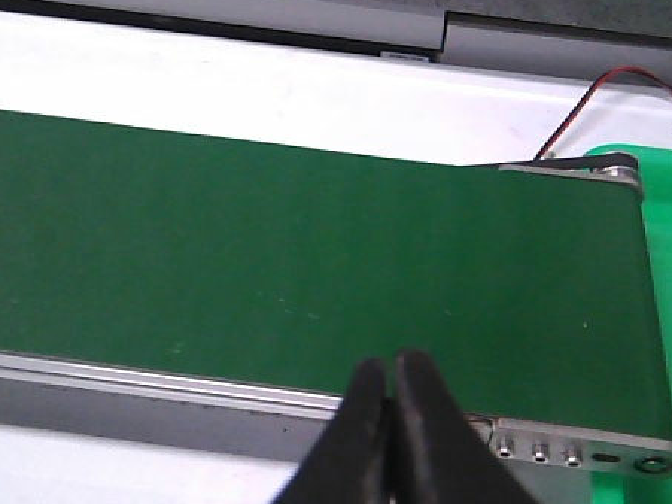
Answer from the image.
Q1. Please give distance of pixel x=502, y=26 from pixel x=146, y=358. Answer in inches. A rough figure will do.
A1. It's about 14 in.

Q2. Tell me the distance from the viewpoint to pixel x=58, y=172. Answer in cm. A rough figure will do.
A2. I'd estimate 39 cm.

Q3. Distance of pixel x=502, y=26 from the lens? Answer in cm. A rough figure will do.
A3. 54 cm, roughly.

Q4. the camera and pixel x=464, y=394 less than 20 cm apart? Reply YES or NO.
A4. NO

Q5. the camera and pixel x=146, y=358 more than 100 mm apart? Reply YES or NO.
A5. YES

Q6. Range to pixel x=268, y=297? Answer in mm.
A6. Around 343 mm.

